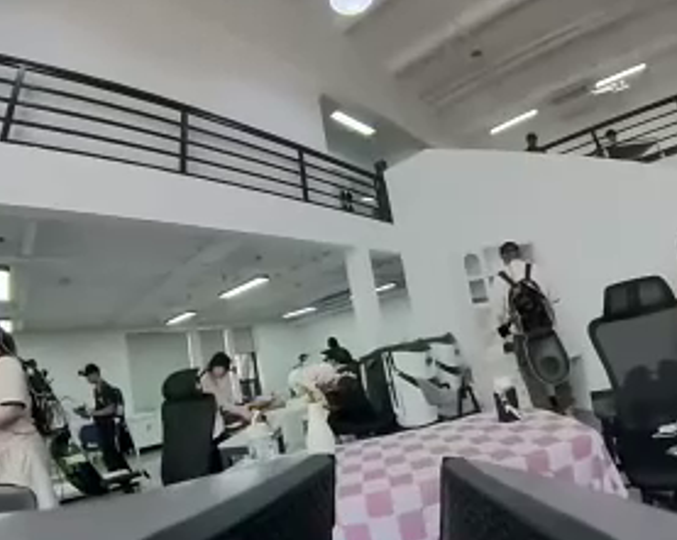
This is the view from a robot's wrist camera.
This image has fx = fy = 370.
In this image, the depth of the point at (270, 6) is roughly 461 cm.
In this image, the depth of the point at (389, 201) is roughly 518 cm.
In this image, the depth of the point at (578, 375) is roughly 303 cm.
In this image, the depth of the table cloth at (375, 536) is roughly 78 cm.
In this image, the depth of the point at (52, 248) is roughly 320 cm.
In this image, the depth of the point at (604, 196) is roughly 318 cm.
